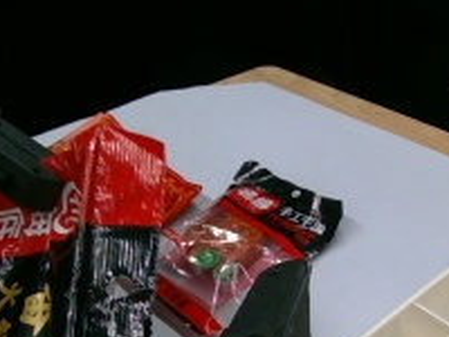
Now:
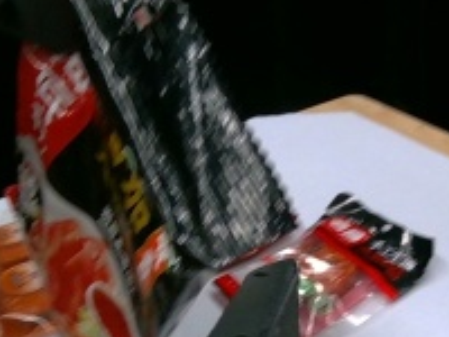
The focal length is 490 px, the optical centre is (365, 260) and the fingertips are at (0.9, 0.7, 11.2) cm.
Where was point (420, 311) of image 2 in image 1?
[331, 273]
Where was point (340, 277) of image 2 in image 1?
[245, 245]
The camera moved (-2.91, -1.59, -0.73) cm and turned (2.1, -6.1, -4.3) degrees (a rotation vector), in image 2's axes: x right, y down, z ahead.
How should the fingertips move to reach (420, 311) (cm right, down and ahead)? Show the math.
Same point in image 1: (331, 273)
Lens distortion: small
Without the rotation = (331, 273) rotated by (-2.1, 6.1, 4.3) degrees = (382, 290)
Parallax in x = 382 − 420 = -38 px
Pixels from centre = 382 − 365 = 17 px
Depth = (focal length × move right − pixels from centre × move ahead) ÷ parallax = (490 × (-2.91) − 17 × (-0.73)) ÷ (-38) = (-1425.9 − (-12.41)) ÷ (-38) = -1413.49 ÷ (-38) = 37.2 cm
Right of the camera = (x − centre x) × depth ÷ focal length = (420 − 365) × 37.2 ÷ 490 = 4.2 cm
Down from the camera = (y − centre y) × depth ÷ focal length = (311 − 260) × 37.2 ÷ 490 = 3.9 cm
Offset = (right, down, depth) − fingertips = (4.2, 3.9, 37.2) − (0.9, 0.7, 11.2) = (3.3, 3.2, 26.0) cm
Between the fingers? no
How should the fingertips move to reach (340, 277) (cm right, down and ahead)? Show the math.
Same point in image 1: (245, 245)
Lens distortion: small
Without the rotation = (245, 245) rotated by (-2.1, 6.1, 4.3) degrees = (300, 256)
Parallax in x = 300 − 340 = -40 px
Pixels from centre = 300 − 365 = -65 px
Depth = (focal length × move right − pixels from centre × move ahead) ÷ parallax = (490 × (-2.91) − (-65) × (-0.73)) ÷ (-40) = (-1425.9 − 47.45) ÷ (-40) = -1473.35 ÷ (-40) = 36.8 cm
Right of the camera = (x − centre x) × depth ÷ focal length = (340 − 365) × 36.8 ÷ 490 = -1.9 cm
Down from the camera = (y − centre y) × depth ÷ focal length = (277 − 260) × 36.8 ÷ 490 = 1.3 cm
Offset = (right, down, depth) − fingertips = (-1.9, 1.3, 36.8) − (0.9, 0.7, 11.2) = (-2.8, 0.6, 25.6) cm
Between the fingers? no
